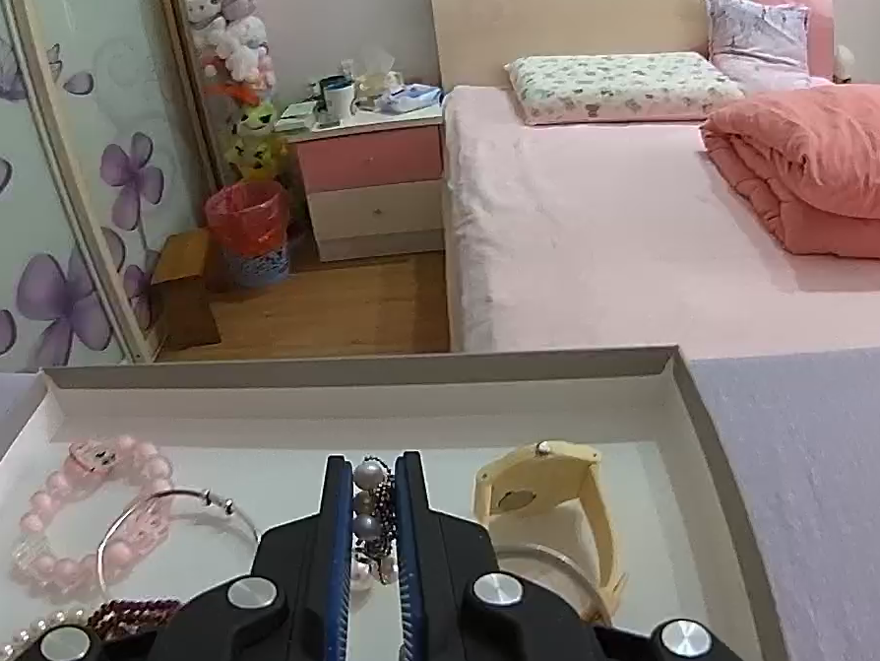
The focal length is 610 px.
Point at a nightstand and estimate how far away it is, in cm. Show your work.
Location: (372, 171)
Edges: (365, 111), (379, 256)
Apparent span = √((379 - 365)² + (256 - 111)²) = 146 px
Actual span ≈ 46.2 cm
Depth = focal length · actual span / apparent span = 610 · 46.2 / 146 = 193.0 cm
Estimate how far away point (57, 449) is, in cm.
29.1
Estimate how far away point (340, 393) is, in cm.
27.8
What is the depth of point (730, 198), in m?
1.077
